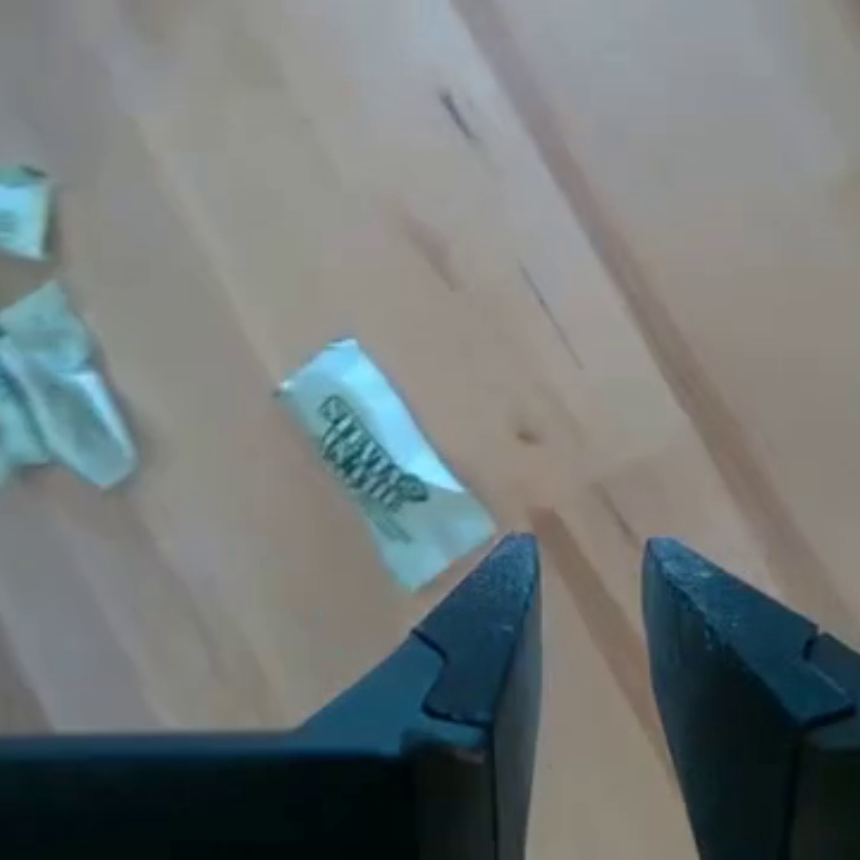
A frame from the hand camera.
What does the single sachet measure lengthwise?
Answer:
close to 60 millimetres
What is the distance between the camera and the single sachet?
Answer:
Looks like 188 millimetres.
